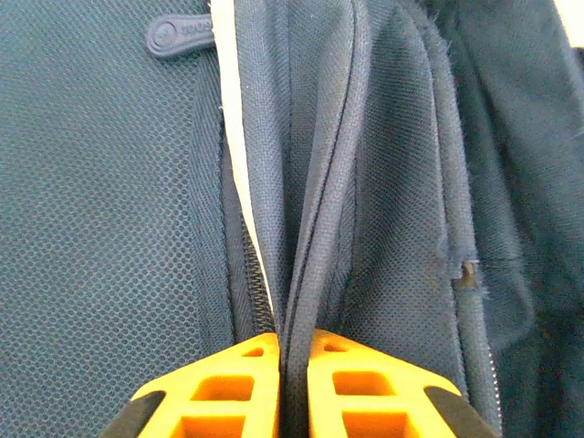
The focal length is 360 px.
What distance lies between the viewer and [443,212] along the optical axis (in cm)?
9.4

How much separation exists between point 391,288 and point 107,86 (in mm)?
113

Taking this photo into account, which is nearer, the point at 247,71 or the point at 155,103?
the point at 247,71

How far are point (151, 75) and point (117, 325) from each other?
0.269 feet

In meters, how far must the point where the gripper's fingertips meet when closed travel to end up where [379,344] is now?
0.03

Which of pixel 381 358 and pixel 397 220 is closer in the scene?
pixel 381 358

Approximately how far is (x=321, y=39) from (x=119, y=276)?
0.09 metres

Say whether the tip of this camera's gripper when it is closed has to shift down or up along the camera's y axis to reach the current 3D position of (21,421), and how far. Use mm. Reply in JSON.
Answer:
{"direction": "down", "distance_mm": 27}

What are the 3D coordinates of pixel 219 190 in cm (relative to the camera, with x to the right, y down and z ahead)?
(-2.1, -0.8, 10.9)

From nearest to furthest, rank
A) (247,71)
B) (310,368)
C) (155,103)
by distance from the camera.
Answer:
(310,368) → (247,71) → (155,103)

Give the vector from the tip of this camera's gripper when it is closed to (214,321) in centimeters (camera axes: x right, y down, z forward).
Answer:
(-2.2, -0.4, 1.0)

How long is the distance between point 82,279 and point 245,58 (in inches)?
3.27

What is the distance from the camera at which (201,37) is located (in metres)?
0.12

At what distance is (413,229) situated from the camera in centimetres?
9.8

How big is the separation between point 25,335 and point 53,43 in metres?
0.10

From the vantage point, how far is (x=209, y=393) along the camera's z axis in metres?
0.07

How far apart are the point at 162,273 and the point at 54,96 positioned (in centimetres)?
7.4

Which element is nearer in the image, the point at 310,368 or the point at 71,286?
the point at 310,368

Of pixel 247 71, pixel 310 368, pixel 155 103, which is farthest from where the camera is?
pixel 155 103

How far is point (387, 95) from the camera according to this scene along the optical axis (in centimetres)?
11.0

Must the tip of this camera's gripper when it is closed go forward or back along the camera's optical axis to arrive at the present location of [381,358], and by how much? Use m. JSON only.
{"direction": "back", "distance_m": 0.021}

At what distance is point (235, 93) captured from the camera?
3.65 inches

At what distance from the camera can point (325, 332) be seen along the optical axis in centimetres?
8.7

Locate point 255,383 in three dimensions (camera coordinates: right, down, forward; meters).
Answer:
(-0.006, 0.031, 0.066)

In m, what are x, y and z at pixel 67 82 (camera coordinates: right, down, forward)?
(-0.077, -0.046, 0.122)

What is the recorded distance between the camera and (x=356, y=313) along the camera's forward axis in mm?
105

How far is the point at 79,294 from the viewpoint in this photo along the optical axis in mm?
110
